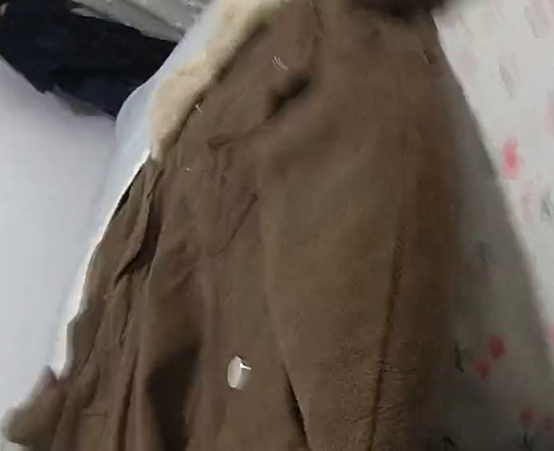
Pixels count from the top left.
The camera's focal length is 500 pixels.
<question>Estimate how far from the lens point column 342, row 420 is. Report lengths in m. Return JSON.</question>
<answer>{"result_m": 0.10}</answer>
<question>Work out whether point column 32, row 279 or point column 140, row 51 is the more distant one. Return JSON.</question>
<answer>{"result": "point column 140, row 51"}</answer>
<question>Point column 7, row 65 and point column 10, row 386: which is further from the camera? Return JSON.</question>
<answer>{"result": "point column 7, row 65"}</answer>
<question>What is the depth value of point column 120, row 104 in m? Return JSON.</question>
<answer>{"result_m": 2.43}</answer>
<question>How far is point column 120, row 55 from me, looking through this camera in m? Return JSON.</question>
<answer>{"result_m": 2.32}</answer>
